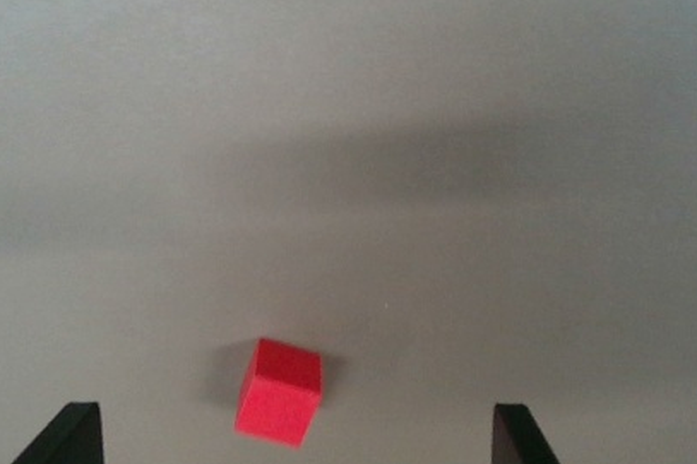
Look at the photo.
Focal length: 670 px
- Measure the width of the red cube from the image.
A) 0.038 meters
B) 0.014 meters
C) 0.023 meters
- A)
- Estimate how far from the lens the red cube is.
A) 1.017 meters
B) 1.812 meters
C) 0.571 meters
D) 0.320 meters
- D)
